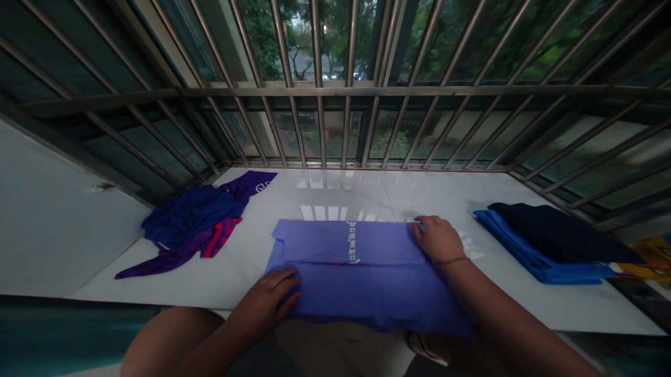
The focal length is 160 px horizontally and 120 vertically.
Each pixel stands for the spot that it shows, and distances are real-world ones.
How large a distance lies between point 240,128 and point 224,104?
1.092ft

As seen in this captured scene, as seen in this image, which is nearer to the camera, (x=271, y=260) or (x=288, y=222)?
(x=271, y=260)

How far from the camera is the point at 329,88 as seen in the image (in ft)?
1.761

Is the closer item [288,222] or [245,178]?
[288,222]

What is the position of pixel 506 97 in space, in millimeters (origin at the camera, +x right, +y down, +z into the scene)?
(582, -377, 538)

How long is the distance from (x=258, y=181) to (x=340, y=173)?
42.5 centimetres

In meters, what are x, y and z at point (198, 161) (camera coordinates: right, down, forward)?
(-0.578, -0.127, 0.711)

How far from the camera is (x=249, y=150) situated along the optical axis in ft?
3.379

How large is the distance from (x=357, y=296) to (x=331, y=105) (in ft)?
2.510

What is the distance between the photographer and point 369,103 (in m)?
0.605

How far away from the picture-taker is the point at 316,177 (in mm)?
929

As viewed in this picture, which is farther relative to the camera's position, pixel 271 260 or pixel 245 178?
pixel 245 178

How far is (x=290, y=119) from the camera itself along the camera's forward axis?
2920 millimetres

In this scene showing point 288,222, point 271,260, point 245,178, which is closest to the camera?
point 271,260

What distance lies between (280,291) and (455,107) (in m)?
0.884

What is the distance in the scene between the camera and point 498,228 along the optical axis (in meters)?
0.483

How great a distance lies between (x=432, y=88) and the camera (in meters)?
0.524

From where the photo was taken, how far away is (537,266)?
40.2cm

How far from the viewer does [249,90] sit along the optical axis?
0.542 meters

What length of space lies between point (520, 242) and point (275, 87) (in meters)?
0.963

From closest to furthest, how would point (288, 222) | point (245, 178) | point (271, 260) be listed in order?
1. point (271, 260)
2. point (288, 222)
3. point (245, 178)

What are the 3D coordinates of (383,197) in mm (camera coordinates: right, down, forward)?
(317, 112, 974)

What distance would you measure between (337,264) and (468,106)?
33.96 inches
